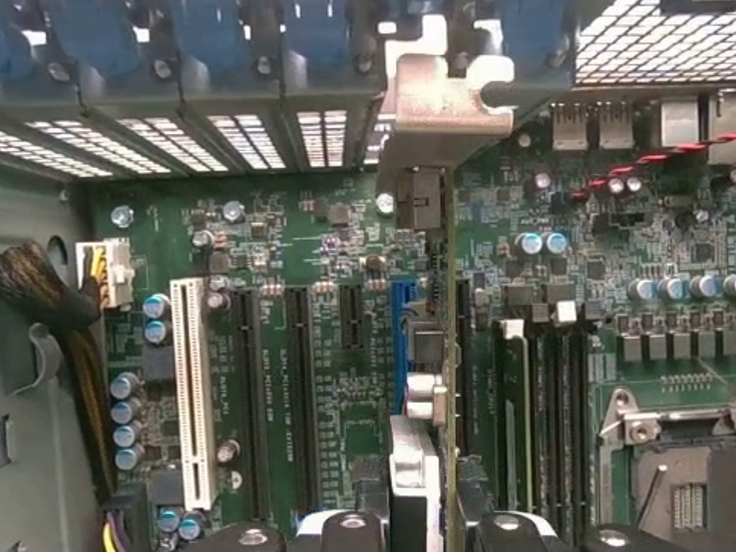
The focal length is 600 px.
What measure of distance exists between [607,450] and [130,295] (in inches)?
7.76

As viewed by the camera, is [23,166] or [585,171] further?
[585,171]

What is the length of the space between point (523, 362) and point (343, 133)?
10.1 cm

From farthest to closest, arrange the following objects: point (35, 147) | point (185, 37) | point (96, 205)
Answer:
point (96, 205)
point (35, 147)
point (185, 37)

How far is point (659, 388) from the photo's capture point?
9.47 inches

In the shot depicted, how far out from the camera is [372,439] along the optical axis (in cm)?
23.5

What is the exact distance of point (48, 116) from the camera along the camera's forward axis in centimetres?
13.1

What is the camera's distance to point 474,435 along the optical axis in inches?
9.26

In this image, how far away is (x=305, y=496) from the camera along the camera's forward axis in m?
0.232

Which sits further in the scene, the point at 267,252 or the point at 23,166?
the point at 267,252

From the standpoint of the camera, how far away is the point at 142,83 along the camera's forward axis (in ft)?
0.401

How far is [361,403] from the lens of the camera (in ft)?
0.771

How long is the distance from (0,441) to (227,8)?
0.139 meters

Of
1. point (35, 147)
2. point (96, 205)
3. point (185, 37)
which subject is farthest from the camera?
point (96, 205)

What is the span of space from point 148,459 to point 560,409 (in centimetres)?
16.3

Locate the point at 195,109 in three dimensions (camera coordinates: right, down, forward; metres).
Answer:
(-0.037, -0.036, 0.130)

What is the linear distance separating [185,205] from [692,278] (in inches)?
8.05

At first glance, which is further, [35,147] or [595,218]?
[595,218]

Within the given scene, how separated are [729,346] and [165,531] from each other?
0.233m

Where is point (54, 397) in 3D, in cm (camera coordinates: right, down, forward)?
(-10.6, 4.1, 20.3)

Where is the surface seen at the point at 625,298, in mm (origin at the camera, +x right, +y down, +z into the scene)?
(104, 9, 239)

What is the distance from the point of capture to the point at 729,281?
23.7 cm

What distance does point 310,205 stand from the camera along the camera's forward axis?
23.3 centimetres
